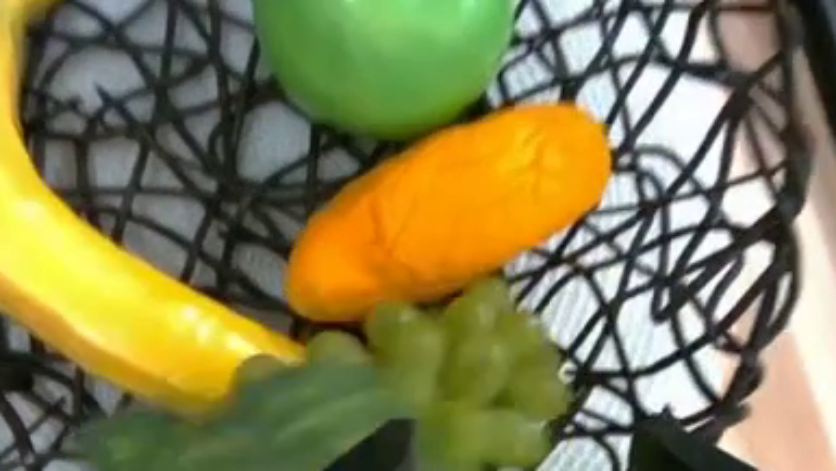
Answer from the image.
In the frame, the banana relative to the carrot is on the left.
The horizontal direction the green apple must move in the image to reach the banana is left.
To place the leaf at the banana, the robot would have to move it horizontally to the left in the image.
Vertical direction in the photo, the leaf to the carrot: up.
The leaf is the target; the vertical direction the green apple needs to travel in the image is down.
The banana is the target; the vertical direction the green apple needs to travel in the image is down.
